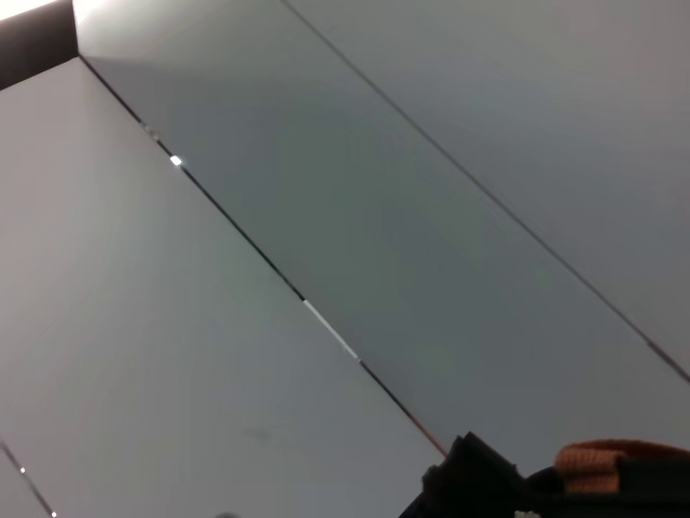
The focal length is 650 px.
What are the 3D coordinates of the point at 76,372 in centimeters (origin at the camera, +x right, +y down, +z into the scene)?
(-35.5, 14.5, 84.7)

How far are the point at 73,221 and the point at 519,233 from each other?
0.662 m

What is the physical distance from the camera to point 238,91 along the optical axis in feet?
2.627

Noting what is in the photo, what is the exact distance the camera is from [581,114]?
48.0 cm

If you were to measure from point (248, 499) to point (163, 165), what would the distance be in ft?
1.712

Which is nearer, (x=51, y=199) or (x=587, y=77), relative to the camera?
(x=587, y=77)

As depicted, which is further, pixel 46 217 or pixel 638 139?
pixel 46 217

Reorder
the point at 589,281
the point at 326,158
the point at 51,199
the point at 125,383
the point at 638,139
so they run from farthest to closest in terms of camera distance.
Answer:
1. the point at 51,199
2. the point at 125,383
3. the point at 326,158
4. the point at 589,281
5. the point at 638,139

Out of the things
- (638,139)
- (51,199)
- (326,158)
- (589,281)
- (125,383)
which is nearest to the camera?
(638,139)

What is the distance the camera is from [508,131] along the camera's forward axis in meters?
0.535

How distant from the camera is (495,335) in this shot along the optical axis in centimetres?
68.5

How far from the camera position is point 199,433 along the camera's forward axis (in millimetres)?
841

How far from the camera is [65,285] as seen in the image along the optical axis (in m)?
0.902

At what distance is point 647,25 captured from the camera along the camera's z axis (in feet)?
1.361

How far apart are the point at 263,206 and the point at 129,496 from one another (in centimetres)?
40.3

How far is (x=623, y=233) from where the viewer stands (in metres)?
0.507

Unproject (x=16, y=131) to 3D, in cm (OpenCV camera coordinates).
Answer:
(-51.3, -19.8, 100.8)

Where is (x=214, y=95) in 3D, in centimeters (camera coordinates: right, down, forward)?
(-17.9, -21.3, 84.8)

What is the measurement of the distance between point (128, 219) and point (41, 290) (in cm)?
15.7

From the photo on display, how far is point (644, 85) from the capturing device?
43.6cm

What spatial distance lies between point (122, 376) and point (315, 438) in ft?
0.870

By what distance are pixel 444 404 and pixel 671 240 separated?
0.416m

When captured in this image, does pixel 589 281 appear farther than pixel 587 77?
Yes
